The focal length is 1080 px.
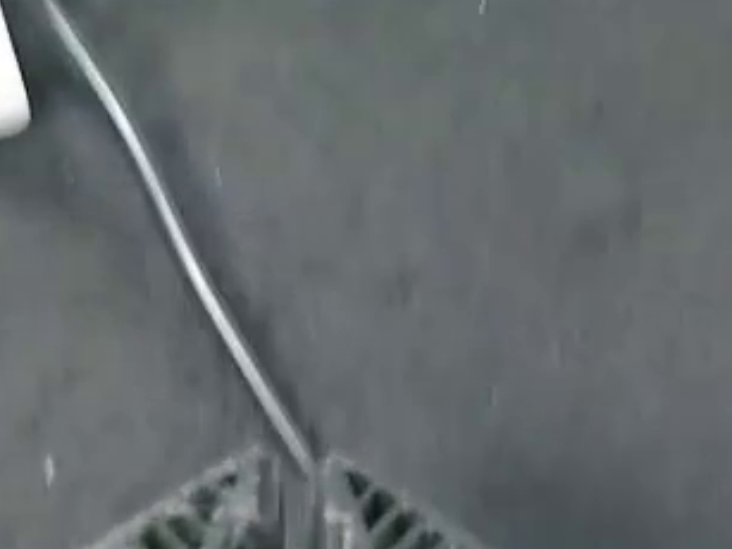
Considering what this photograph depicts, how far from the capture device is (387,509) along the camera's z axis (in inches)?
4.70

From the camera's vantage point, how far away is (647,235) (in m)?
0.190

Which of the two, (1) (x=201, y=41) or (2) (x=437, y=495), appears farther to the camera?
(1) (x=201, y=41)

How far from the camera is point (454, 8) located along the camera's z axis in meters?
0.202

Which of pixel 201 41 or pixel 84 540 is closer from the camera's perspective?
pixel 84 540

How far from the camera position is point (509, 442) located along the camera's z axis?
17.6 centimetres

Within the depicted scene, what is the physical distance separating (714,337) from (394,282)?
0.181 ft

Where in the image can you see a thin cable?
[160,211]

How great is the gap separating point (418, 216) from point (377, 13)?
40 mm

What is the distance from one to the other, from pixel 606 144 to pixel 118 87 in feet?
0.286

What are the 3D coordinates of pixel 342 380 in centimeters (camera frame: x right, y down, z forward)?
(-0.4, 1.7, 17.8)

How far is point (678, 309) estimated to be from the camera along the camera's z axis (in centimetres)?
18.6

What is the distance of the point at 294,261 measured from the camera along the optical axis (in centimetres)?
18.4

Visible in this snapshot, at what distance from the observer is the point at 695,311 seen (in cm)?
18.6

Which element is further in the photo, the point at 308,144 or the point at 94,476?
the point at 308,144

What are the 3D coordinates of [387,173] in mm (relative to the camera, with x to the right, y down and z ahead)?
(4, -18, 190)

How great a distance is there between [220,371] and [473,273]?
0.151 ft

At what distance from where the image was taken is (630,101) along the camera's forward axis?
0.652 feet
